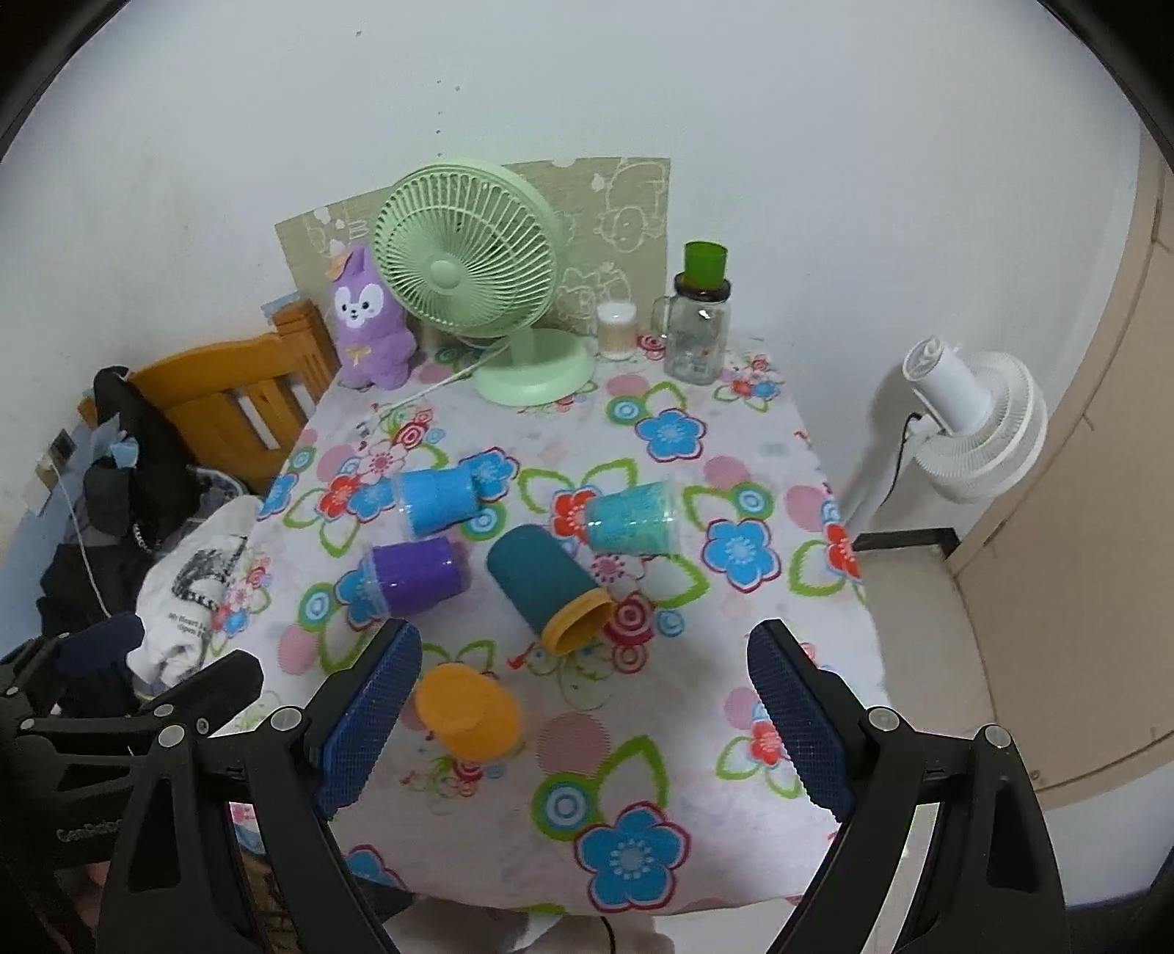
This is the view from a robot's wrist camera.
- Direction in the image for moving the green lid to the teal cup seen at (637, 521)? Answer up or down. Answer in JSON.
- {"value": "down"}
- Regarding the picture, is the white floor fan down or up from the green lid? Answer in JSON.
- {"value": "down"}
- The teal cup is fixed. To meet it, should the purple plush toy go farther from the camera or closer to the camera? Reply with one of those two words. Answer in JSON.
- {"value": "closer"}
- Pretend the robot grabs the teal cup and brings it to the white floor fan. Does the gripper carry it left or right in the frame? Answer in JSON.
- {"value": "right"}
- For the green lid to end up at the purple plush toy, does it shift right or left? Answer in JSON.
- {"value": "left"}
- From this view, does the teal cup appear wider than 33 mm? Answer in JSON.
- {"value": true}
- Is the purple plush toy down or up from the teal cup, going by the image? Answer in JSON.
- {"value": "up"}
